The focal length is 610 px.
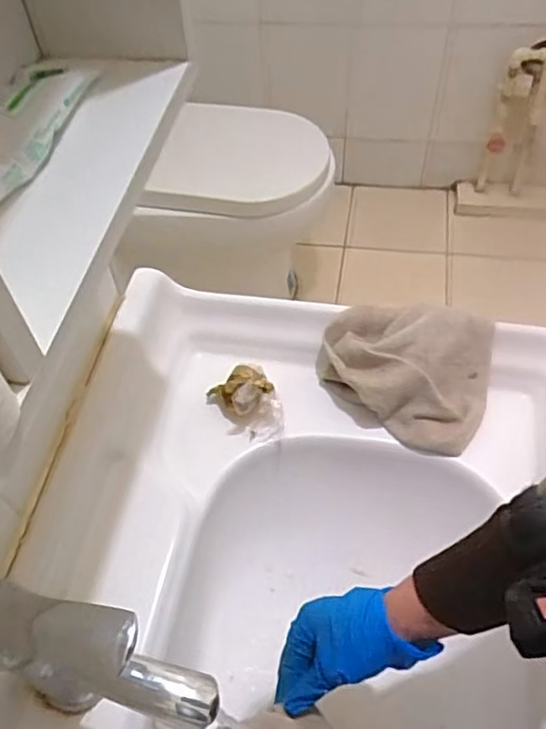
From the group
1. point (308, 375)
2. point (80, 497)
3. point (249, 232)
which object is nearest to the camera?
point (80, 497)

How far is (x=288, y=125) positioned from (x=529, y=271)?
36.84 inches

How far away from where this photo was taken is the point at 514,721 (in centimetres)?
51.3

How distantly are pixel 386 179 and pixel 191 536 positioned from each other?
1.809 metres

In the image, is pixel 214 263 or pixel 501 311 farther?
pixel 501 311

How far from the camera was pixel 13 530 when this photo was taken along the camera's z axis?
45.8 centimetres

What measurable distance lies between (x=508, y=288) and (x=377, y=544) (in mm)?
1575

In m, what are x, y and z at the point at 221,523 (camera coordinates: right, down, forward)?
(-0.052, 0.163, 0.613)

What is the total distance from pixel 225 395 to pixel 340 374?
0.388 ft

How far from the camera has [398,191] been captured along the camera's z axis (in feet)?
6.971

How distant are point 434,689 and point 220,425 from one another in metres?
0.317

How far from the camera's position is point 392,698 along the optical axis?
0.539 meters

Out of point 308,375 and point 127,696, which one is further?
point 308,375

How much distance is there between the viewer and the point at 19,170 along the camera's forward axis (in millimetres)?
322

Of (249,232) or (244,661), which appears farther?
(249,232)

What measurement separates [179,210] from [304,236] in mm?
561

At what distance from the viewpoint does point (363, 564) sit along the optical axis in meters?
0.624

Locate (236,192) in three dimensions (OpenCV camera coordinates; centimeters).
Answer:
(-9.0, -42.3, 153.8)

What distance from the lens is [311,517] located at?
62.4 cm

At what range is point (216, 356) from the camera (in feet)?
2.210

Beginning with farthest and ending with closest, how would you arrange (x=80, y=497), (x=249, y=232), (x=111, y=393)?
(x=249, y=232)
(x=111, y=393)
(x=80, y=497)

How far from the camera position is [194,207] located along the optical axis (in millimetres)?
1387

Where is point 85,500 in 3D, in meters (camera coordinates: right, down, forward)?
(-0.167, 0.121, 0.530)
